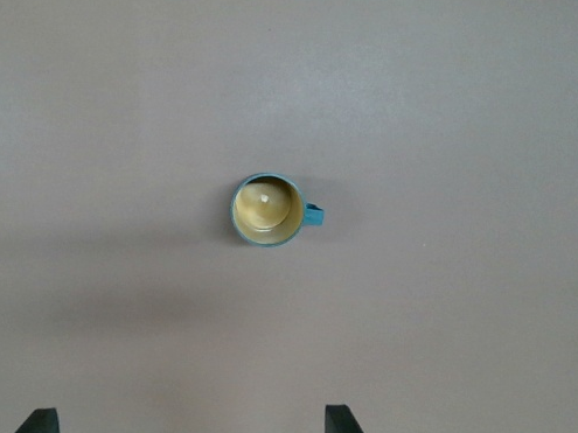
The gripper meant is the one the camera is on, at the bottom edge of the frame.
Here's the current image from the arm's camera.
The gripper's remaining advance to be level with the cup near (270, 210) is 17.0 in.
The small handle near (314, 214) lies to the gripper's right.
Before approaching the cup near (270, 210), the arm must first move 3.0 in right and 2.4 in up.
